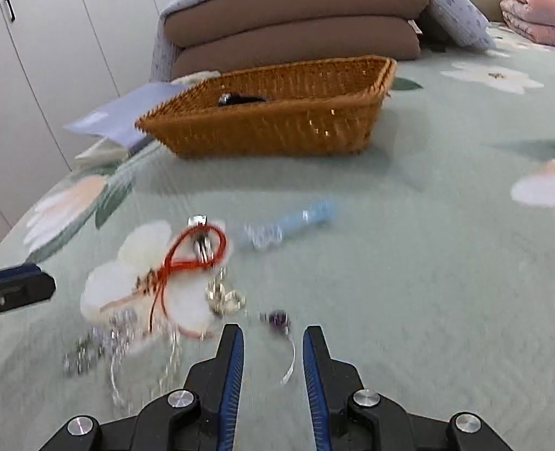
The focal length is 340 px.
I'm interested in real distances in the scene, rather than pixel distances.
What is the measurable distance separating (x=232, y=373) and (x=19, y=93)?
133.3 centimetres

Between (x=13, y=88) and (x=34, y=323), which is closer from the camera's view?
(x=34, y=323)

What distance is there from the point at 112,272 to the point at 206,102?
12.07 inches

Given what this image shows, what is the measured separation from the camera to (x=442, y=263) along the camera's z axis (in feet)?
0.60

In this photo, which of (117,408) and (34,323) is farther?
(34,323)

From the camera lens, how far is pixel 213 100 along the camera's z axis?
1.545 ft

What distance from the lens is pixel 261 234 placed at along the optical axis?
0.781 ft

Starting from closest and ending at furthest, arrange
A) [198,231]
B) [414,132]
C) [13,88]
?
[198,231]
[414,132]
[13,88]

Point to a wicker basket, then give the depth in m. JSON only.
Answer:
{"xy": [274, 116], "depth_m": 0.288}

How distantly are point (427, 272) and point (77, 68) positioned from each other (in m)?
1.48

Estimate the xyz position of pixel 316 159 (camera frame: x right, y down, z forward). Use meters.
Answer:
(0.036, -0.062, 0.311)

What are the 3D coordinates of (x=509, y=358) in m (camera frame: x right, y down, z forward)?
(0.113, 0.062, 0.124)

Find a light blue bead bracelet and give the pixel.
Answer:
[290,225]

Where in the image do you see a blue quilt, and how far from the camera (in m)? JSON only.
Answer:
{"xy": [302, 16], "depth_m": 0.633}

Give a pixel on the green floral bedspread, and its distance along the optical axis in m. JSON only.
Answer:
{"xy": [438, 241], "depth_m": 0.196}

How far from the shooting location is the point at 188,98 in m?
0.43

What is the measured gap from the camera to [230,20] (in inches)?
26.25

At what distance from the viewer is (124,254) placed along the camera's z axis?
265mm

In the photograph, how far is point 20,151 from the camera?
0.93 m

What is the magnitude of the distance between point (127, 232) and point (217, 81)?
0.29m

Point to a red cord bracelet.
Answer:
(196,251)

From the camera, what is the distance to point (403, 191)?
0.24 m
